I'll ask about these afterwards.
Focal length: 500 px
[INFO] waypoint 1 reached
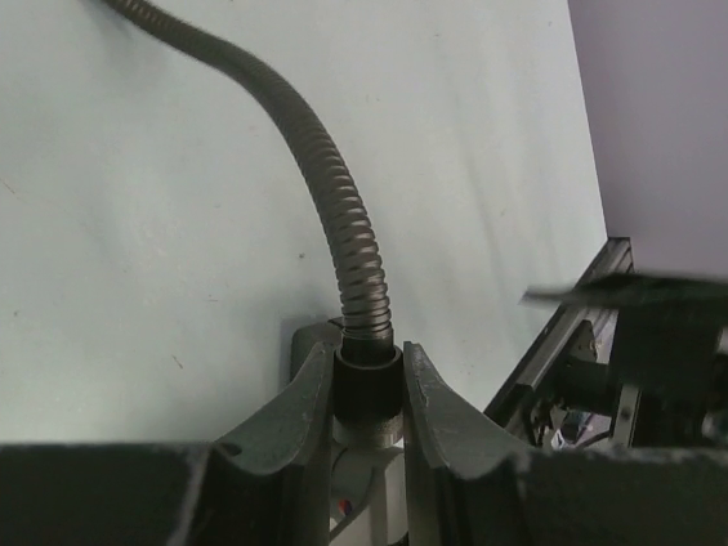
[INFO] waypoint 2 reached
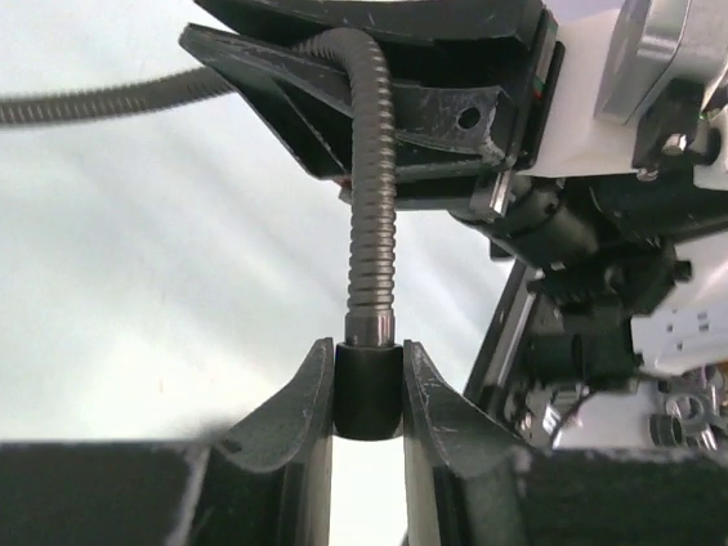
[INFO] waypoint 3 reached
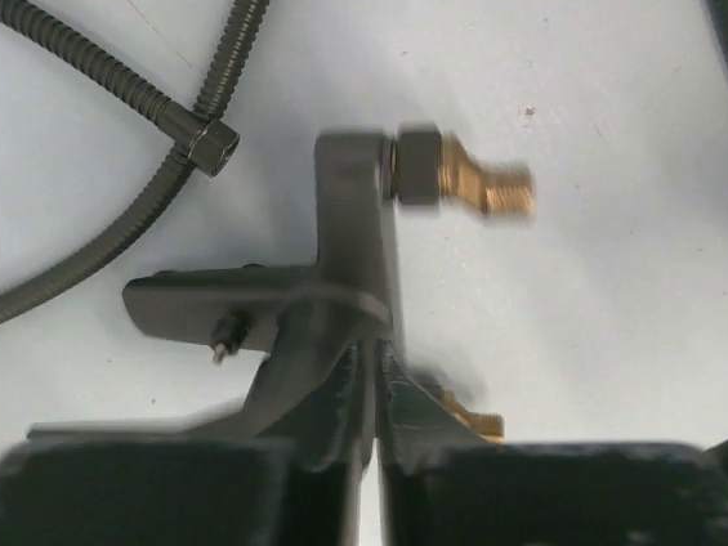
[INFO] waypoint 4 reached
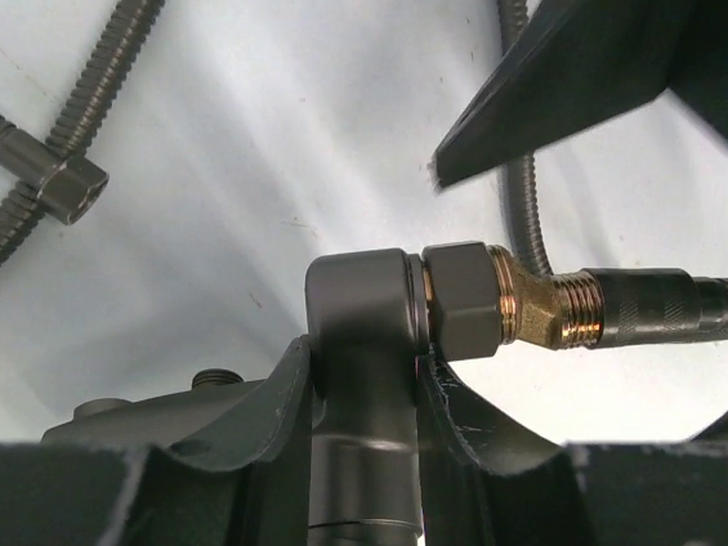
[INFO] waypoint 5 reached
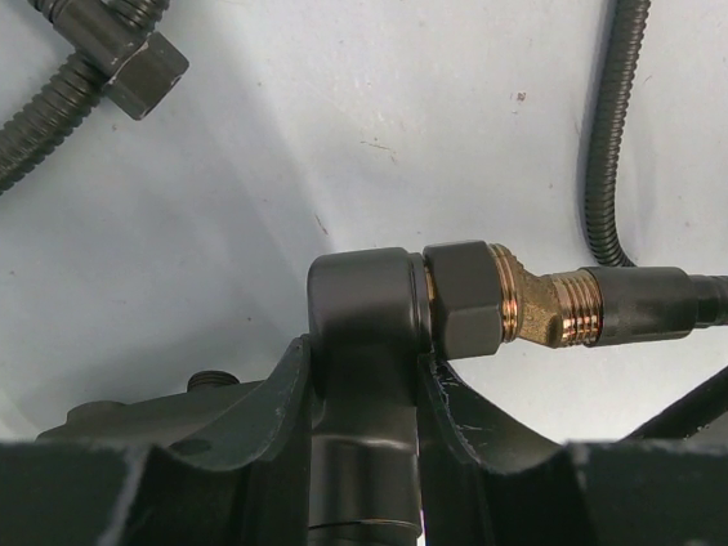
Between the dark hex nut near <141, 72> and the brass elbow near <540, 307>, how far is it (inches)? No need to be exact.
5
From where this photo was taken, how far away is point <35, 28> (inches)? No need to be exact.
6
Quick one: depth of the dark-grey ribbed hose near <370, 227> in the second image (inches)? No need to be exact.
5
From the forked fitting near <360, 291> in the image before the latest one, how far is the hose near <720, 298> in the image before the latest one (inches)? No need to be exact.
4
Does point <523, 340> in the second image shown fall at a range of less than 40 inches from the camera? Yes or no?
yes
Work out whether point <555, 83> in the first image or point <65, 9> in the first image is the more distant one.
point <555, 83> in the first image
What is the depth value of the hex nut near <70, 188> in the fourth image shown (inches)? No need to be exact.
7
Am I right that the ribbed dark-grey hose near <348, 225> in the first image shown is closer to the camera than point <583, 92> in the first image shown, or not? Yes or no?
yes
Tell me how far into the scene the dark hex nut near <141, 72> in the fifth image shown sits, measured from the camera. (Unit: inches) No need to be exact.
6
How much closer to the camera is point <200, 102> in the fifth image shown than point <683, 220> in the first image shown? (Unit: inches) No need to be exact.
22
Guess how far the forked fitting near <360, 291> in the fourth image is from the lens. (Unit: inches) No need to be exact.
5
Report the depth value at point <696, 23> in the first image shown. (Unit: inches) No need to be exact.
24
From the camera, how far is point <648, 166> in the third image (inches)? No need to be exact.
10
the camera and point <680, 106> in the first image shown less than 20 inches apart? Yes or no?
no
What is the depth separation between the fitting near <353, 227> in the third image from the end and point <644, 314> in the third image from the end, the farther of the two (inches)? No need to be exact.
4
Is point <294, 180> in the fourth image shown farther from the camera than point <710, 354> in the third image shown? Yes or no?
no
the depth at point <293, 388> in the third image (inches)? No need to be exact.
7
